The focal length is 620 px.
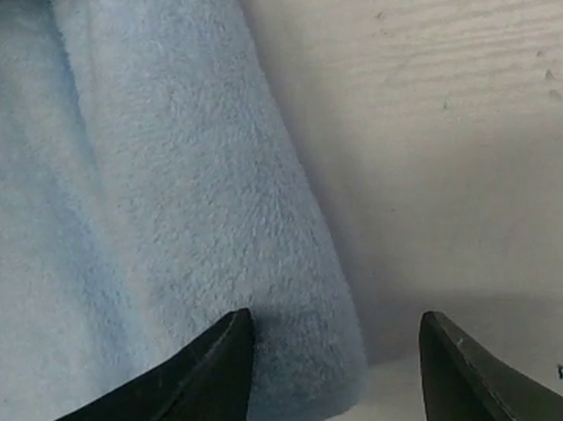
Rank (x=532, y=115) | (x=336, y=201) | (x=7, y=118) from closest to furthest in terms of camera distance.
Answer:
(x=532, y=115) < (x=336, y=201) < (x=7, y=118)

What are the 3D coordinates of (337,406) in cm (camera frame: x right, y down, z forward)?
(1.5, 5.2, 15.9)

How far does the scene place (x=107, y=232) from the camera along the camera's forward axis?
0.176m

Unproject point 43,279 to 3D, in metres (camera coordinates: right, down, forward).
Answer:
(-0.073, 0.022, 0.197)

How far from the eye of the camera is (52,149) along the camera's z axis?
0.607 ft

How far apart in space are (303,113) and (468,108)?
0.044m

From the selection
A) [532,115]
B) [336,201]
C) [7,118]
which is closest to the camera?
[532,115]

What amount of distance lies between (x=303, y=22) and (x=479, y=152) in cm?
5.7

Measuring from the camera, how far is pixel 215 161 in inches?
6.14

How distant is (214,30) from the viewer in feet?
0.516

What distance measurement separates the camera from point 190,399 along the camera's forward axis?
9.0 centimetres

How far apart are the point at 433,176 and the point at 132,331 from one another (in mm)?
97

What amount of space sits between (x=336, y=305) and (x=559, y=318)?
0.191 ft

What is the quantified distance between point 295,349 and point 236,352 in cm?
3.2

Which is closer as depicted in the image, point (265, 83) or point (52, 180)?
point (265, 83)

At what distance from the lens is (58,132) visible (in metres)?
0.182

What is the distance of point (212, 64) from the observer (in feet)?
0.514

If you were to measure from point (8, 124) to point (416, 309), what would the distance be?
0.131m

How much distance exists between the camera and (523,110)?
14.9cm

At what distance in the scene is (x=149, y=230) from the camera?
162 millimetres

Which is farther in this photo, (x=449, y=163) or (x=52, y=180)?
(x=52, y=180)

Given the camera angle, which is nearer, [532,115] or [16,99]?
[532,115]

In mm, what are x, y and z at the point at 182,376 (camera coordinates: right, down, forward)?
(-16, 27, 100)
